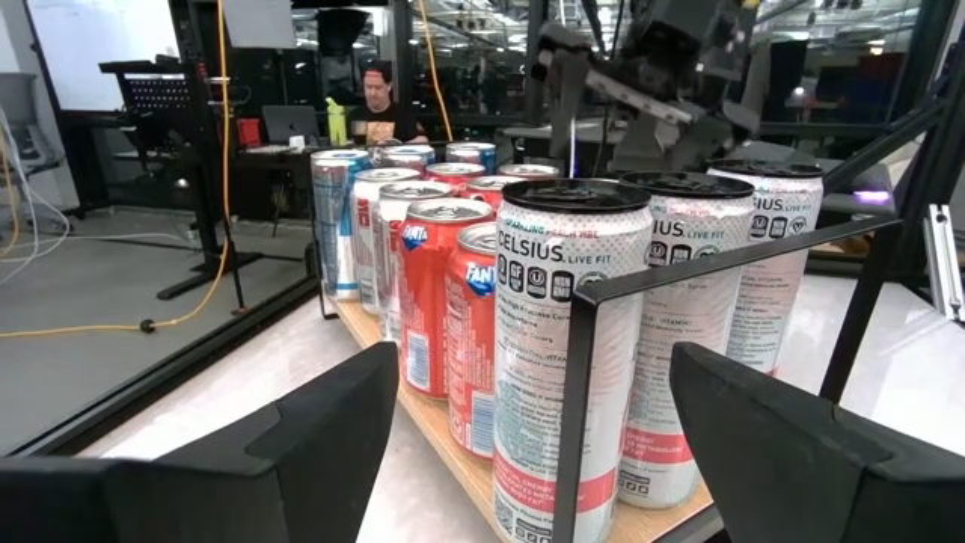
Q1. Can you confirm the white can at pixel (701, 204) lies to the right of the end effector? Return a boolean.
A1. true

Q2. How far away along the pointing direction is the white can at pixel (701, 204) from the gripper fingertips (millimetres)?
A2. 86 mm

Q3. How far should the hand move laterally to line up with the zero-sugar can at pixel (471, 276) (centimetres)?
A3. left by 1.8 cm

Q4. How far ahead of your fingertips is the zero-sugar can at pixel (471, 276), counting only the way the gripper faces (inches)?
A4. 4.7 in

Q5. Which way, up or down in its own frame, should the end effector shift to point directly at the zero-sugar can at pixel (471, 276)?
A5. down

